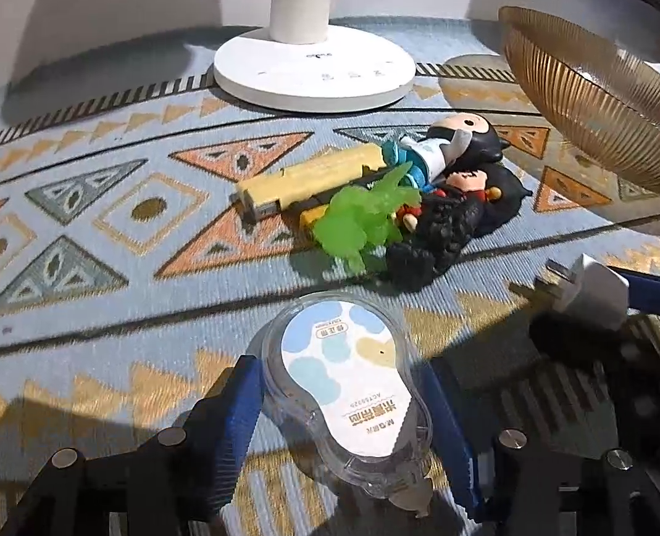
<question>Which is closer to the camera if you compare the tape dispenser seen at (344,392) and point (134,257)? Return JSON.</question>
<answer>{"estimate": "tape dispenser seen at (344,392)"}</answer>
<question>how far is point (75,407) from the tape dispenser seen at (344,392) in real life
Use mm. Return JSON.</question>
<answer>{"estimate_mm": 101}</answer>
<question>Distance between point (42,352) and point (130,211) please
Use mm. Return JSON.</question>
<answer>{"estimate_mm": 83}</answer>
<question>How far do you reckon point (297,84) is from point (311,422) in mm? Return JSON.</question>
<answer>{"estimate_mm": 204}</answer>
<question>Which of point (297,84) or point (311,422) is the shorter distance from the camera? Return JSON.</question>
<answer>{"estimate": "point (311,422)"}</answer>
